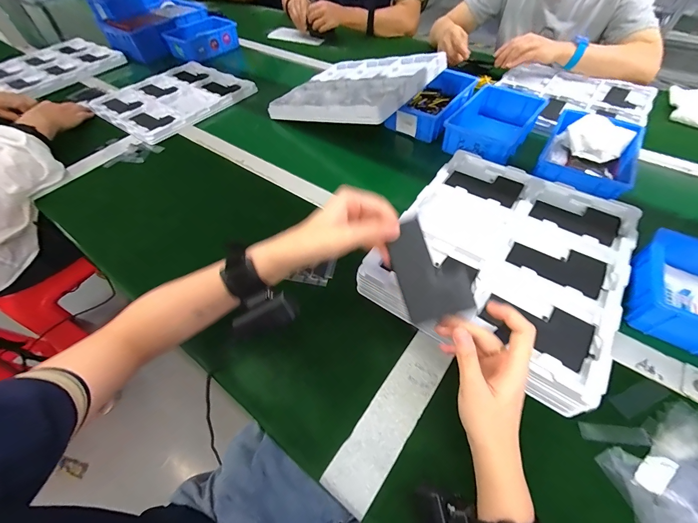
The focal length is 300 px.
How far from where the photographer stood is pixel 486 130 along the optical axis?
2.245ft

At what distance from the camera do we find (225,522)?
385 millimetres

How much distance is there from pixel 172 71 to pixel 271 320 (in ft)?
3.209

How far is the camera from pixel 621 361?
0.352 m

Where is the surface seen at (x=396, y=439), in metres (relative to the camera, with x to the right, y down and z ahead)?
(0.049, 0.185, 0.313)

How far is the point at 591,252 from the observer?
39.0 cm

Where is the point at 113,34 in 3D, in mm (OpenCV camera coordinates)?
(-851, -820, 1090)

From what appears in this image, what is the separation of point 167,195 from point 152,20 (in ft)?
2.918

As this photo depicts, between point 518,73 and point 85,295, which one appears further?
point 85,295

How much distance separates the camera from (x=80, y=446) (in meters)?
0.961

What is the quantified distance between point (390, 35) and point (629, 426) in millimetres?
1171

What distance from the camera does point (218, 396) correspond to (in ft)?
3.425

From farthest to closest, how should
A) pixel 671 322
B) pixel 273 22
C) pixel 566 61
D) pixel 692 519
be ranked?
pixel 273 22 > pixel 566 61 > pixel 671 322 > pixel 692 519

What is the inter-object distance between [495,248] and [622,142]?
35.3 cm

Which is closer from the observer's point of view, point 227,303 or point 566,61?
point 227,303

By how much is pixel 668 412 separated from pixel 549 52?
771 mm

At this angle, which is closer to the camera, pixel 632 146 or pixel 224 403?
pixel 632 146

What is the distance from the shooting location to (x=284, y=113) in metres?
0.684

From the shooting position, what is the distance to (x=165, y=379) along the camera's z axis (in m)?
1.078

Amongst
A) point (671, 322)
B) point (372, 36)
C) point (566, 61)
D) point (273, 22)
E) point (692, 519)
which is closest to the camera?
point (692, 519)

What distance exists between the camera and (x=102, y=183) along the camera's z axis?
633 millimetres

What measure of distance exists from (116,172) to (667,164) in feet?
3.655

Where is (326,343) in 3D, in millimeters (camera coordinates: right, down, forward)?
(-29, 107, 391)
